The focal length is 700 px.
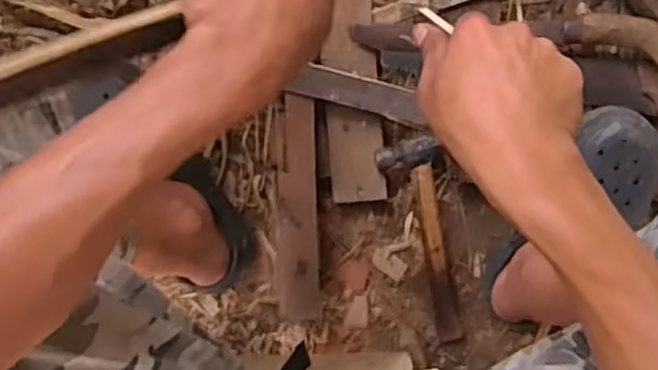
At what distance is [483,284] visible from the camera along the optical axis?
84.3 cm

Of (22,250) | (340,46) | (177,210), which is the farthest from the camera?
(340,46)

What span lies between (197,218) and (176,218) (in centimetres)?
3.3

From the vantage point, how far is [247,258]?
80.6cm

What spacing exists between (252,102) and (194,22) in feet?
0.181

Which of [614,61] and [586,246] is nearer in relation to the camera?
[586,246]

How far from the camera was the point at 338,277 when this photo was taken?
836 millimetres

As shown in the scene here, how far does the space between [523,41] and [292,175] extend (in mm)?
410

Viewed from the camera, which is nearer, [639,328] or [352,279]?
[639,328]

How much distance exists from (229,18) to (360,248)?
0.487 meters

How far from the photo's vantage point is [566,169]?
36.0 centimetres

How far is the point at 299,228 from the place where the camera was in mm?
760

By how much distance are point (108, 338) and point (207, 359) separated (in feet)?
0.260

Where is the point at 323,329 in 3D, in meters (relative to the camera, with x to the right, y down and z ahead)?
(-0.006, 0.172, 0.847)

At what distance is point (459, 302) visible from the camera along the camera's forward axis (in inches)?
33.29

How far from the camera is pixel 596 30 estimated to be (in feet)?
2.391

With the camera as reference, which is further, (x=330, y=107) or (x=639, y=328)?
(x=330, y=107)

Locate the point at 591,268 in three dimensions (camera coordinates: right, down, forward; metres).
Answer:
(0.132, 0.042, 0.346)

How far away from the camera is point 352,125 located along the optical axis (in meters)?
0.775

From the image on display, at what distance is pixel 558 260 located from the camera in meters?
0.352

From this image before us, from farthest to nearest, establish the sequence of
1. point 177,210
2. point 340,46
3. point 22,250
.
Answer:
point 340,46 > point 177,210 > point 22,250

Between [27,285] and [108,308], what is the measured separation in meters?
0.107

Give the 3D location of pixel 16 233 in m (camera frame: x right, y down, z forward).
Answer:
(-0.144, 0.022, 0.339)
